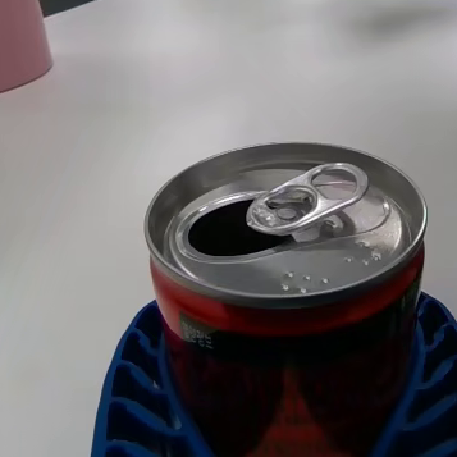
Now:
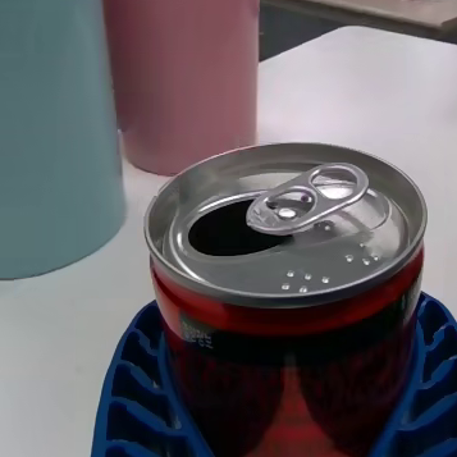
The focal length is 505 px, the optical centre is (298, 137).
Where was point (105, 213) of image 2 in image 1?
out of view
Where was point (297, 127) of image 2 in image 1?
[106, 49]
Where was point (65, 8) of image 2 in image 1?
out of view
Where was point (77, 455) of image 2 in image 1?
out of view
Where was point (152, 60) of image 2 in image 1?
out of view
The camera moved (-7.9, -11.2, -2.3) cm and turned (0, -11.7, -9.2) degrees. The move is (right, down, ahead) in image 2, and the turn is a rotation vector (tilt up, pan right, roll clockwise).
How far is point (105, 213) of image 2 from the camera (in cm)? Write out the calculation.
Match in image 1: out of view, so can't triangulate
Depth by eye ≈ 41.4 cm
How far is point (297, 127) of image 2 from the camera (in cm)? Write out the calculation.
Match in image 1: (106, 49)
Lens distortion: small
With the camera's turn undone = (106, 49) rotated by (0, 11.7, 9.2) degrees = (232, 33)
Shift in y = 33 - 127 = -94 px
Pixels from centre = 33 - 137 = -104 px
Depth = (focal length · move down - pixels from centre · move ahead) / shift = (505 · (-11.2) - (-104) · (-2.3)) / (-94) = (-5656 - 239.2) / (-94) = -5895.2 / (-94) = 62.7 cm
